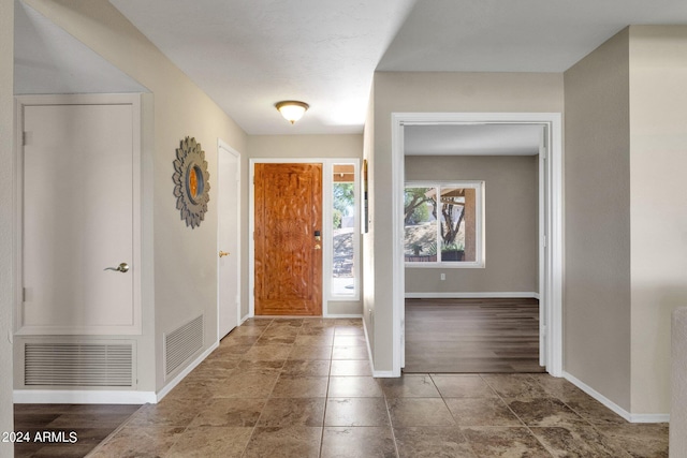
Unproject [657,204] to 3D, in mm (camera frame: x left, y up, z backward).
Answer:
(-1910, 150, -2246)

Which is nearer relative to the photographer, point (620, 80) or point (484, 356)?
point (620, 80)

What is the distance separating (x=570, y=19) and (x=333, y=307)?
3.89m

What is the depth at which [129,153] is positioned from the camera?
2.51 meters

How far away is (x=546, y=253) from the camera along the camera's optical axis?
9.80 ft

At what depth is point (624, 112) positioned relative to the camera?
7.52 ft

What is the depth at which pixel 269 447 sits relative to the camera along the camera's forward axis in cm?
198

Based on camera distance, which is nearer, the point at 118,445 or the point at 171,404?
the point at 118,445

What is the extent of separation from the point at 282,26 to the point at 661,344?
3.02 metres

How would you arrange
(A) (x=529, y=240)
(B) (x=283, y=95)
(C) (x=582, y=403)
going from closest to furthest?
(C) (x=582, y=403)
(B) (x=283, y=95)
(A) (x=529, y=240)

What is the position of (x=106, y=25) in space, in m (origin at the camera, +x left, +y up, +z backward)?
(1.32, 1.14, -2.06)

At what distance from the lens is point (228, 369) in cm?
312

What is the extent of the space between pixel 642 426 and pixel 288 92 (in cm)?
355

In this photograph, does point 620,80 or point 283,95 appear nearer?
point 620,80

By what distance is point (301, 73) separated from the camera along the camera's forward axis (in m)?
3.00

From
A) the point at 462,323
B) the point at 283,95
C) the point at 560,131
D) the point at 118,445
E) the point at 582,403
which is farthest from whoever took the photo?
the point at 462,323

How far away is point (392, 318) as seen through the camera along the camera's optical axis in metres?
2.92

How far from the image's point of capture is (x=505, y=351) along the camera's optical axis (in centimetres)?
357

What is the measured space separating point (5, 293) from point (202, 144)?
7.25 feet

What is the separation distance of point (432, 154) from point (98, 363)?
214 inches

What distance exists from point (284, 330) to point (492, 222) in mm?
4059

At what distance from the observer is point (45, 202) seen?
99.4 inches

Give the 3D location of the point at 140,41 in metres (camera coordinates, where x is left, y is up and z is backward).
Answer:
(1.30, 1.20, -2.36)
